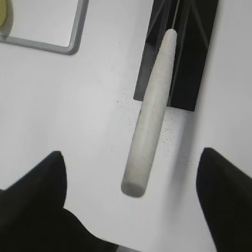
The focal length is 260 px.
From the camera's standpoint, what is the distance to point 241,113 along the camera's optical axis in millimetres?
312

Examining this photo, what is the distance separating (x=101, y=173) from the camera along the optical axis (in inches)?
13.55

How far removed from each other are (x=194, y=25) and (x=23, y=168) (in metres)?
0.283

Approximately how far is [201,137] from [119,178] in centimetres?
11.7

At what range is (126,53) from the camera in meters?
0.336

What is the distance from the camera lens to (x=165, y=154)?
32.9 cm

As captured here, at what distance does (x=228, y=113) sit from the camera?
31.5cm

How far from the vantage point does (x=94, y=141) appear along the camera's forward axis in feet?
1.133

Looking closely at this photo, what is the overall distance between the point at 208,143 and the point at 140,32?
16.7cm

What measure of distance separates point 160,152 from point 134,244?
0.122 m

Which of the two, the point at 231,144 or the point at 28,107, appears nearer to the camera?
the point at 231,144

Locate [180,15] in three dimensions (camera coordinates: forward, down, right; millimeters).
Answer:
(207, -91, 44)

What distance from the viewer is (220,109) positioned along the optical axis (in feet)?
1.039

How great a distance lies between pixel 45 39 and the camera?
349mm

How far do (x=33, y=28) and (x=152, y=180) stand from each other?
0.258 m

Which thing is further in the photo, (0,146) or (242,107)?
(0,146)

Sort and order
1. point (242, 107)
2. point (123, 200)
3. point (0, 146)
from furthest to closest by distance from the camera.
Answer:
1. point (0, 146)
2. point (123, 200)
3. point (242, 107)

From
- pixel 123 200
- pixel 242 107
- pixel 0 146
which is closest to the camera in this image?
pixel 242 107

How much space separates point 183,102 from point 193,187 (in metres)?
0.107

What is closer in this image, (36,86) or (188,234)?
(188,234)

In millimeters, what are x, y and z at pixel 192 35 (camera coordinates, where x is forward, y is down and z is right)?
(275, -98, 72)

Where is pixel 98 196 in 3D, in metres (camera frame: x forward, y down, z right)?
(0.345, 0.092, -0.036)

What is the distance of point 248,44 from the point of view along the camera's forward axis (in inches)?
12.16
